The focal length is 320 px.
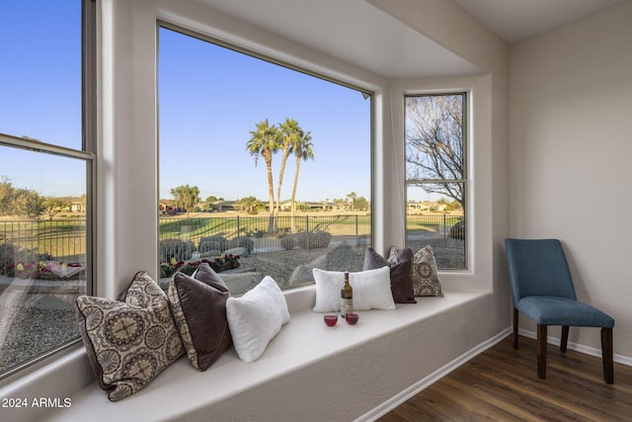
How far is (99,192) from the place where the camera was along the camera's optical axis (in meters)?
1.59

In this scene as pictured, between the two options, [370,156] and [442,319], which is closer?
[442,319]

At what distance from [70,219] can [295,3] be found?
1.65 meters

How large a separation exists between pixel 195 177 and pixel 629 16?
11.2ft

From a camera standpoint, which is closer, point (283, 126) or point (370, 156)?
point (283, 126)

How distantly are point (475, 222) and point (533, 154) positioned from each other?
32.3 inches

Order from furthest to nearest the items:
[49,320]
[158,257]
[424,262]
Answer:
1. [424,262]
2. [158,257]
3. [49,320]

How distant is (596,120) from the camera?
2.60m

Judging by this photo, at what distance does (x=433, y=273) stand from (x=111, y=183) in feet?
7.89

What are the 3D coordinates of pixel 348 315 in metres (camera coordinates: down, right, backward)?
(0.68, 0.21, -2.11)

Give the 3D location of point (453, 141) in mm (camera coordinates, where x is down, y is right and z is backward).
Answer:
(-650, 1295, -3041)

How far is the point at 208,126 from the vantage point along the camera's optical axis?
2.09 metres

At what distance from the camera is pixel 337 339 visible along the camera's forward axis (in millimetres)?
1890

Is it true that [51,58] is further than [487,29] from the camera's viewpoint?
No

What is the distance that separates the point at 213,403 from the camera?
4.33ft

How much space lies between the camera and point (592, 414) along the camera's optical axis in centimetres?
190

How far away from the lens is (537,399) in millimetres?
2055

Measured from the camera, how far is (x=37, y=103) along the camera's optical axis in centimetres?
134

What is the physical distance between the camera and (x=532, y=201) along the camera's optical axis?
2967 millimetres

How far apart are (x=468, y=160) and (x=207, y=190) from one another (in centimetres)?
233

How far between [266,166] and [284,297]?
95 cm

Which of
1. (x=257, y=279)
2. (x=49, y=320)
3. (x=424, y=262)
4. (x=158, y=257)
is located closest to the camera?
(x=49, y=320)

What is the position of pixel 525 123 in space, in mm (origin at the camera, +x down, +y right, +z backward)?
(-818, 1953, -3010)
